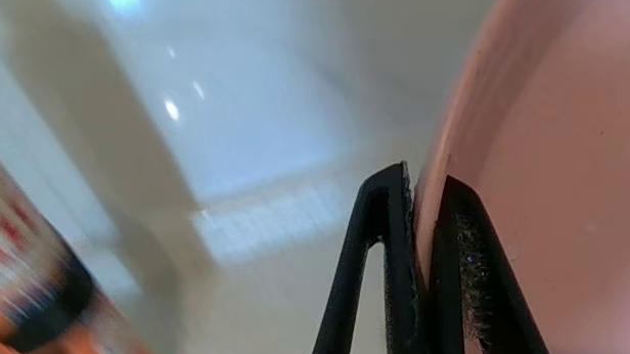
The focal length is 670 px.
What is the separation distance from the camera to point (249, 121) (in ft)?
1.460

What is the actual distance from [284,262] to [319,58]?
0.133 meters

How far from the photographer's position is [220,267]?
0.450m

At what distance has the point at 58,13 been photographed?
1.306ft

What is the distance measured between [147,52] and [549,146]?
11.90 inches

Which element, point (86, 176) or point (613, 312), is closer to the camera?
point (613, 312)

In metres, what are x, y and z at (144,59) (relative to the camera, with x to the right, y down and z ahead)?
(-0.104, -0.071, 0.417)

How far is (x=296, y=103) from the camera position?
0.439 m

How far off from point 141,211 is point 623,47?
0.368m

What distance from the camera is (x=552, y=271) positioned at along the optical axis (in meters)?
0.173

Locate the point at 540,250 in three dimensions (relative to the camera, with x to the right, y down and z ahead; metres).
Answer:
(0.060, 0.019, 0.170)

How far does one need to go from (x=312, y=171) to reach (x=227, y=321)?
12.1cm

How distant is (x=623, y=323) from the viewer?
0.187 metres

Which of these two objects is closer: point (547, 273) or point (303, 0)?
point (547, 273)

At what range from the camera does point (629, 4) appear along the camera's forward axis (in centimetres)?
17.1

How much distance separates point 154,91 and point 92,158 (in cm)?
6.7

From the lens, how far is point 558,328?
0.175 metres

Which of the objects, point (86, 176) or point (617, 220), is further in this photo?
point (86, 176)

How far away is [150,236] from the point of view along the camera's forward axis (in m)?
0.484

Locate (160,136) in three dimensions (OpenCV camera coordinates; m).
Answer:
(-0.102, -0.026, 0.447)

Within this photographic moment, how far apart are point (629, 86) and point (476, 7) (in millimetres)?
246
